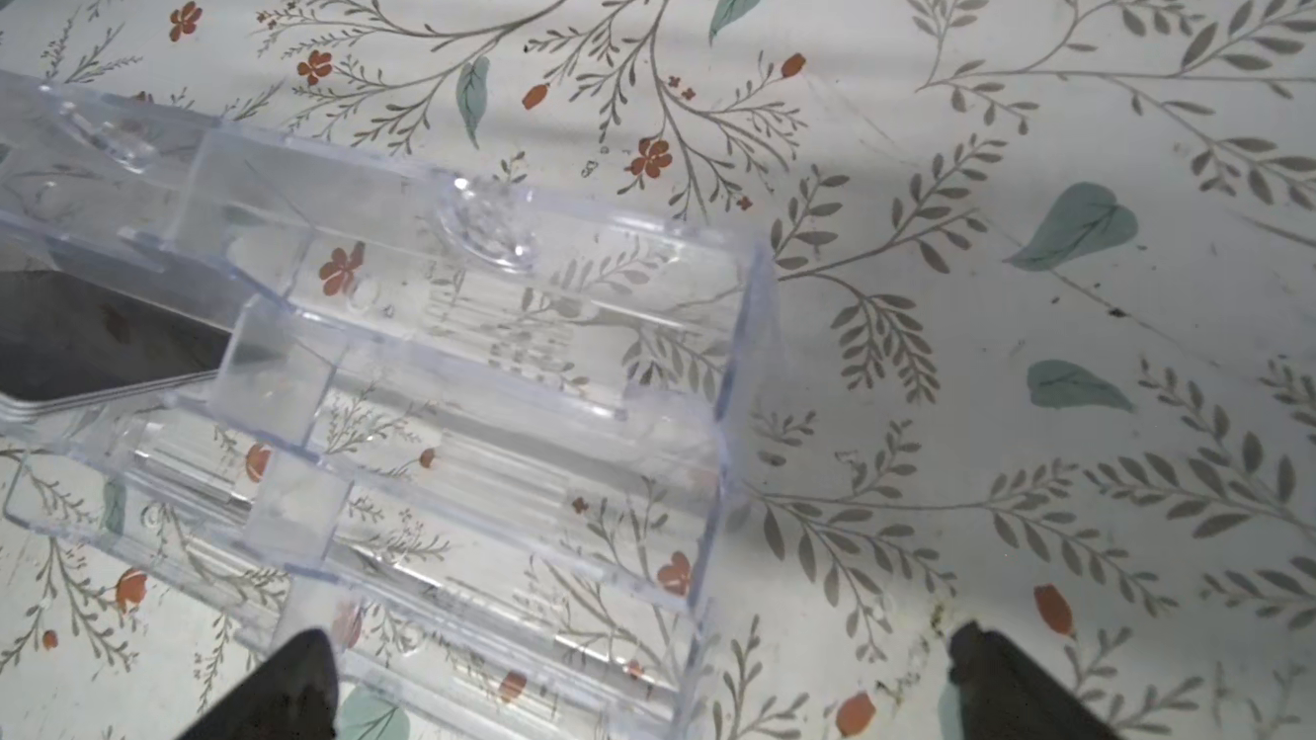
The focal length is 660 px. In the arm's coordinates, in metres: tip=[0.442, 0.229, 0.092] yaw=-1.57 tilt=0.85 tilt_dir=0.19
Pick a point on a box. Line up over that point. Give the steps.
Box: pixel (662, 737)
Going straight down, the gripper lands at: (725, 628)
Gap right in the picture ≈ -0.016 m
Gap up in the picture ≈ -0.023 m
Picture right, in the arm's axes = (cos(yaw), sin(yaw)) = (cos(-1.57), sin(-1.57)) = (0.001, -1.000)
Picture up, in the arm's axes = (-sin(yaw), cos(yaw)) = (1.000, 0.001)
Move = gap right × picture right + gap up × picture up = -0.016 × (0.001, -1.000) + (-0.023) × (1.000, 0.001) = (-0.023, 0.016) m
New position = tip + move = (0.442, 0.229) + (-0.023, 0.016) = (0.419, 0.245) m
Length of the move = √((-0.023)² + 0.016²) = 0.028 m
Lined up before moving (within 0.02 m)? 0.028 ≥ 0.02, so no
